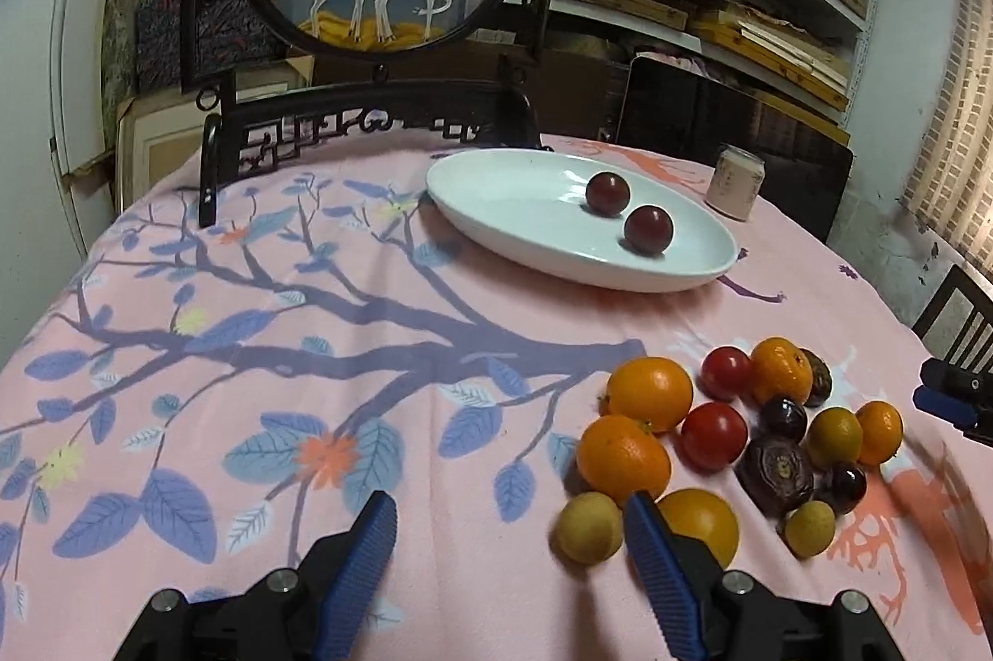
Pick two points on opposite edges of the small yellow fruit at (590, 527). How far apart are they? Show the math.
Actual size ≈ 2.6 cm
Edges: (574, 563), (606, 495)
Apparent size = √((606 - 574)² + (563 - 495)²) = 75 px
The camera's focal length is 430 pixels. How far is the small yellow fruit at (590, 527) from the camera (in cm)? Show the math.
Depth = focal length · actual size / apparent size = 430 · 2.6 / 75 = 14.9 cm
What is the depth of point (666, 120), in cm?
100.3
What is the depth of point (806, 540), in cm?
14.6
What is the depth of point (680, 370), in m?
0.19
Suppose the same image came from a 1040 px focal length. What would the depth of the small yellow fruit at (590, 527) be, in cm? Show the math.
Depth = focal length · actual size / apparent size = 1040 · 2.6 / 75 = 36.1 cm
